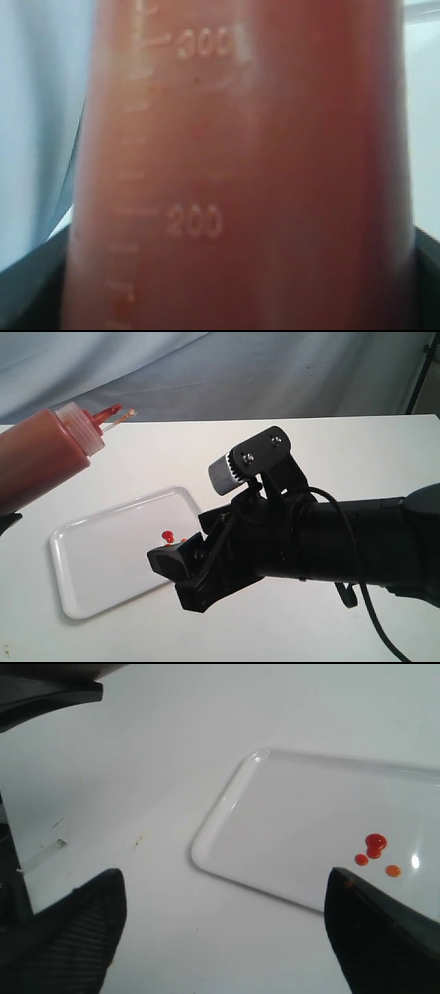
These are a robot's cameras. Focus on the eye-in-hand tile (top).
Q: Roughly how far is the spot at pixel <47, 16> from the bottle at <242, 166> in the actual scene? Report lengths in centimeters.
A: 107.2 cm
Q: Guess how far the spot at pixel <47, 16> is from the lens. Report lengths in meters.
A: I'd say 1.026 m.
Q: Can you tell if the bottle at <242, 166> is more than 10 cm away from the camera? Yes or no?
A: No
